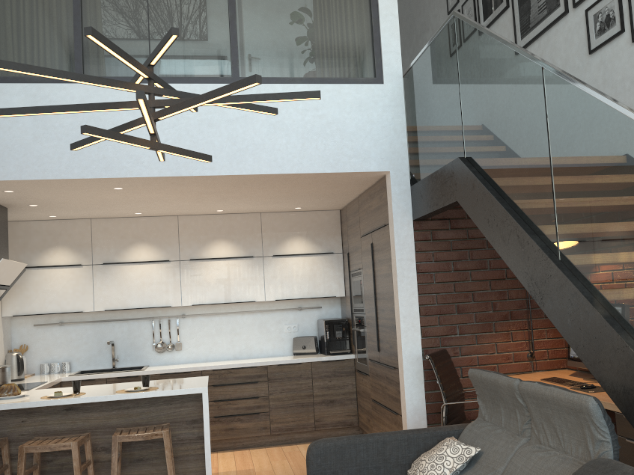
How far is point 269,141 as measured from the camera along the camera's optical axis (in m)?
5.08

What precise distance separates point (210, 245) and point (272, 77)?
2389 millimetres

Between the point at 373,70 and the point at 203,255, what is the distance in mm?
2784

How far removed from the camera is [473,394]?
5114mm

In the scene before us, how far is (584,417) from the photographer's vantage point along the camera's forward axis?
8.46 feet

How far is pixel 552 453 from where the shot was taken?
285cm

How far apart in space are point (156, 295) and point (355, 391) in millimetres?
2264

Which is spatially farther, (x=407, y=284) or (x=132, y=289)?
(x=132, y=289)

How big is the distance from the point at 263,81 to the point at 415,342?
232 cm

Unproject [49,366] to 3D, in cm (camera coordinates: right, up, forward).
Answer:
(-276, -133, 693)

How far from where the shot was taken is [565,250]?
9.92ft

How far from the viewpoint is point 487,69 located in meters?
3.80

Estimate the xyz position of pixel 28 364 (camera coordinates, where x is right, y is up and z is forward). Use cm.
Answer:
(-296, -131, 690)

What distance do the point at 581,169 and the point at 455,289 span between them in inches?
95.1

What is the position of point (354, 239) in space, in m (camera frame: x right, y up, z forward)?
(0.37, -0.02, 6.59)

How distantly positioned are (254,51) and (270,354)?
11.3 ft

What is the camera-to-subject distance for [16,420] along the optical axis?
481cm

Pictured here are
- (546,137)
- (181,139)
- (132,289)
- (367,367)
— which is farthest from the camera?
(132,289)

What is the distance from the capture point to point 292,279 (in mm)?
7083

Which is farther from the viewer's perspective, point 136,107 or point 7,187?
point 7,187

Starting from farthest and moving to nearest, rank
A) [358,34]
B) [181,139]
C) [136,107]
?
[358,34], [181,139], [136,107]

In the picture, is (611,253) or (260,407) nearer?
(611,253)

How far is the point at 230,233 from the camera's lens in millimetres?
7032
